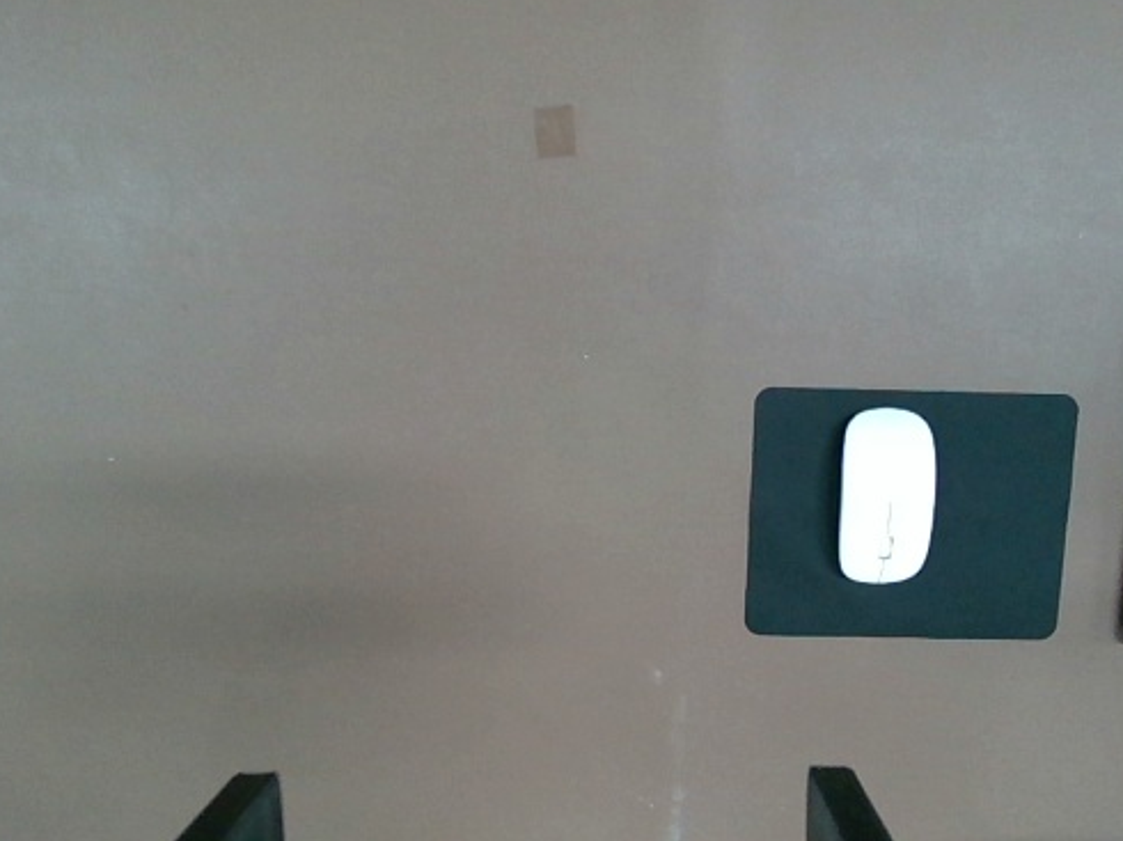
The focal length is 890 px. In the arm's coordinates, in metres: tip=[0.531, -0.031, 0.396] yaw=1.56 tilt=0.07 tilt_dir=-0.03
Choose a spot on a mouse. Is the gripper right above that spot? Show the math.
Mouse: at (885, 498)
Spot straight below the gripper: (589, 448)
Gap right in the picture ~ 0.183 m
Gap up in the picture ~ -0.033 m
Picture right, in the arm's axes = (cos(yaw), sin(yaw)) = (cos(1.56), sin(1.56)) = (0.011, 1.000)
Picture up, in the arm's axes = (-sin(yaw), cos(yaw)) = (-1.000, 0.011)
Move = gap right * picture right + gap up * picture up = 0.183 * (0.011, 1.000) + (-0.033) * (-1.000, 0.011) = (0.035, 0.183) m
New position = tip + move = (0.531, -0.031) + (0.035, 0.183) = (0.566, 0.152) m
Distance to move = sqrt(0.035**2 + 0.183**2) = 0.186 m
Lined up (within 0.02 m)? 0.186 >= 0.02, so no
